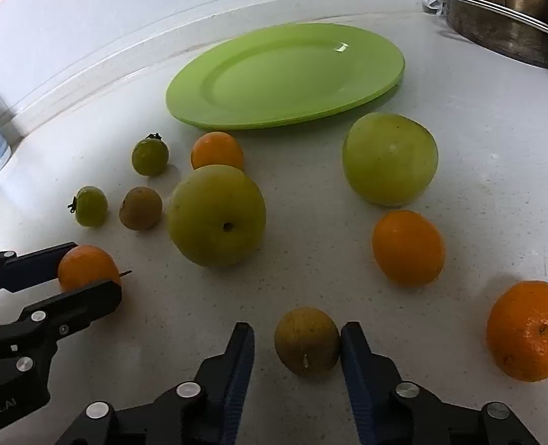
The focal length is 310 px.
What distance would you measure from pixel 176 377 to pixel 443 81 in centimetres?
30.4

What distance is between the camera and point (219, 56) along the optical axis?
0.307 m

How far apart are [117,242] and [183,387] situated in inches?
5.62

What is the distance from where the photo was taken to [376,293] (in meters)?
0.133

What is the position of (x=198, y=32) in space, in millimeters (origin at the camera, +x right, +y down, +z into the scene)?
(-110, -268, 373)

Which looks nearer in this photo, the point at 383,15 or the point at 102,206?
the point at 102,206

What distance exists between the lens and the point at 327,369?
0.357 feet

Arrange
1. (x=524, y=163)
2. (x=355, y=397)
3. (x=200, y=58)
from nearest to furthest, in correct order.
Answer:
(x=355, y=397) < (x=524, y=163) < (x=200, y=58)

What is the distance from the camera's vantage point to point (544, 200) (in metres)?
0.141

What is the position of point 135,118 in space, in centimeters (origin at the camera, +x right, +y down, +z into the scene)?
(-14.8, -11.2, 29.6)

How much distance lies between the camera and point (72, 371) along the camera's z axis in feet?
0.449

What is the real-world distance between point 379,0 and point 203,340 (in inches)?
19.23

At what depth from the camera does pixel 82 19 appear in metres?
0.315

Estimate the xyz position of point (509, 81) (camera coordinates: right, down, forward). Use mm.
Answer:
(235, -151, 228)

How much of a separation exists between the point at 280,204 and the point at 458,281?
4.10 inches

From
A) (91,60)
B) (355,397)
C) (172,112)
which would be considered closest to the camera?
(355,397)

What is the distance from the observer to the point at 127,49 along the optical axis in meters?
0.366

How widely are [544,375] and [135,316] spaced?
194 mm

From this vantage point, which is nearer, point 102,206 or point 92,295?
point 92,295

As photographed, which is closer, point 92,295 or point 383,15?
point 92,295

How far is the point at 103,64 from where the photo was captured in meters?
0.371

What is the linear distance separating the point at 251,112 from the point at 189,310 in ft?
0.494

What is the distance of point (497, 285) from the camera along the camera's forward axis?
0.395ft
